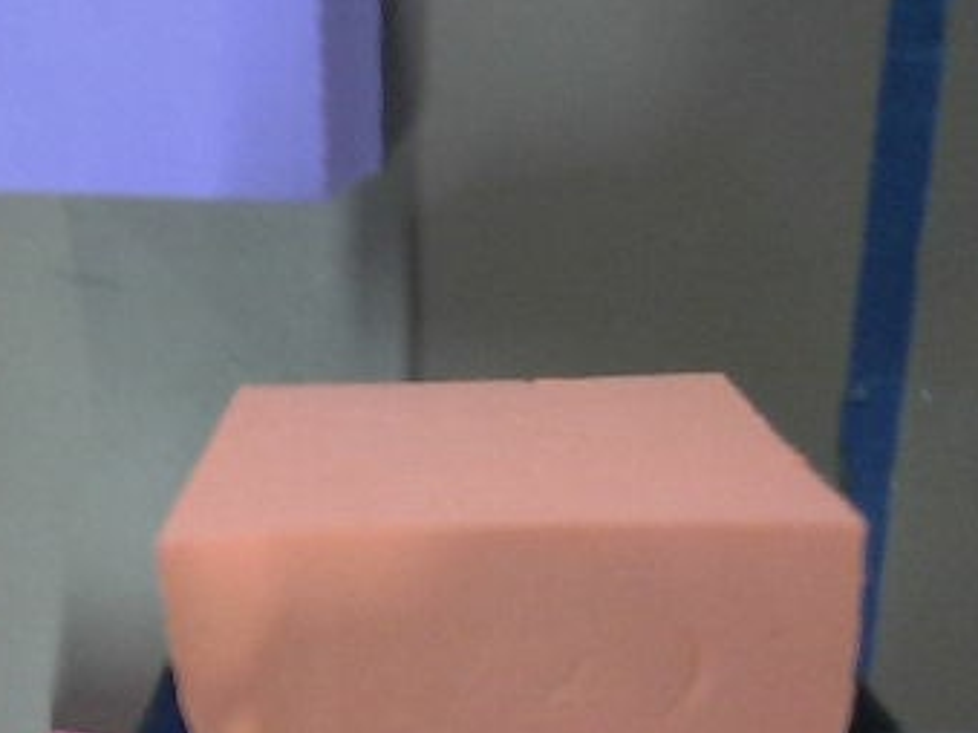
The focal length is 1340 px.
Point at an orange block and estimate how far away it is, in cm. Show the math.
Location: (514, 639)
Endpoints: (183, 705), (849, 705)
Apparent size = 849 - 183 = 666 px
True size ≈ 5.9 cm
Depth = focal length · true size / apparent size = 1340 · 5.9 / 666 = 11.9 cm
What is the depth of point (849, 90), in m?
0.222
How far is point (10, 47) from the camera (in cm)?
18.2
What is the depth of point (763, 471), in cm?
13.0
